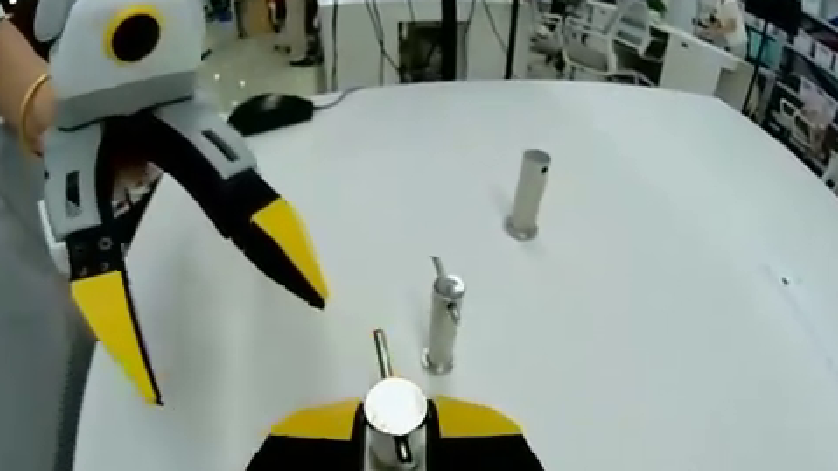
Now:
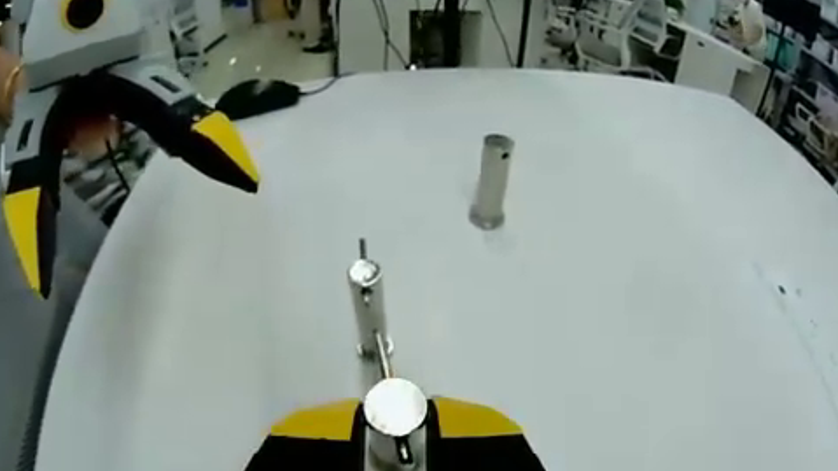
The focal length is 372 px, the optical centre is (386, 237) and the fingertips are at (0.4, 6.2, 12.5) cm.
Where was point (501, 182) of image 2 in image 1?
[537, 195]
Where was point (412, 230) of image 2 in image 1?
[450, 241]
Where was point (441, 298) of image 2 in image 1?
[491, 308]
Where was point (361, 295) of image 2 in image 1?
[445, 309]
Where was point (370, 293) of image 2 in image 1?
[454, 308]
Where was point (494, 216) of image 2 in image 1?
[528, 227]
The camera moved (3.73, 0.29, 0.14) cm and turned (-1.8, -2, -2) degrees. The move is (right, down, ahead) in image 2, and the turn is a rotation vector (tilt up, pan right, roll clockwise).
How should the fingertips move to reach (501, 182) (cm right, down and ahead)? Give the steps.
Match in image 1: (537, 195)
Lens distortion: too large to triangulate
Depth by eye ~ 23.1 cm
Right of the camera ~ 7.4 cm
Down from the camera ~ -3.5 cm
From the fingertips = (right, down, depth) - fingertips = (7.4, -3.5, 23.1) - (0.4, 6.2, 12.5) = (7.0, -9.7, 10.6) cm
Would closing now pinch that exact spot? no
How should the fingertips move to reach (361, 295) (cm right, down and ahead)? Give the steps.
Match in image 1: (445, 309)
Lens distortion: small
Corrected for the turn = (445, 309) rotated by (1.8, 2, 2) degrees = (456, 300)
Parallax in x = 456 - 361 = 95 px
Pixels from centre = 456 - 386 = 70 px
Depth = (focal length * move right - pixels from centre * move ahead) / parallax = (372 * 3.73 - 70 * 0.14) / 95 = (1387.56 - 9.8) / 95 = 1377.76 / 95 = 14.5 cm
Right of the camera = (x - centre x) * depth / focal length = (361 - 386) * 14.5 / 372 = -1.0 cm
Down from the camera = (y - centre y) * depth / focal length = (295 - 237) * 14.5 / 372 = 2.3 cm
From the fingertips = (right, down, depth) - fingertips = (-1.0, 2.3, 14.5) - (0.4, 6.2, 12.5) = (-1.4, -3.9, 2.0) cm
Would closing now pinch that exact spot? no
